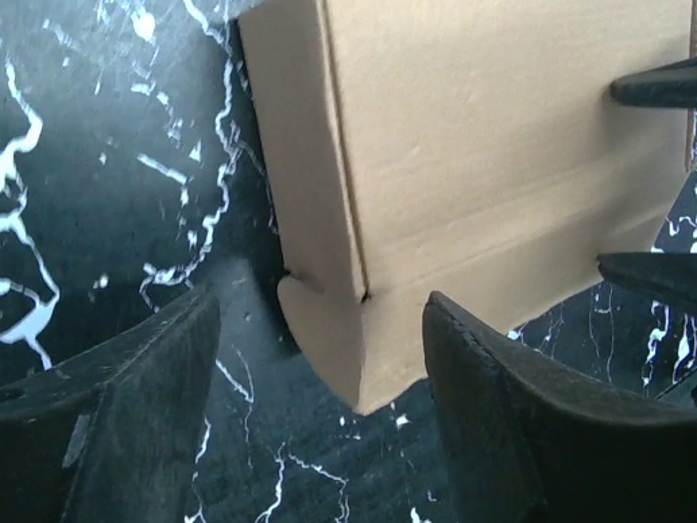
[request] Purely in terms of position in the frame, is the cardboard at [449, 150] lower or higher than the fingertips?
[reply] higher
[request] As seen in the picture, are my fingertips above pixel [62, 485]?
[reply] yes
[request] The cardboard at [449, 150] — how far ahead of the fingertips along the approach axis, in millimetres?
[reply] 45 mm
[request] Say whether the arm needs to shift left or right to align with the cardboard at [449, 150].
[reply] right
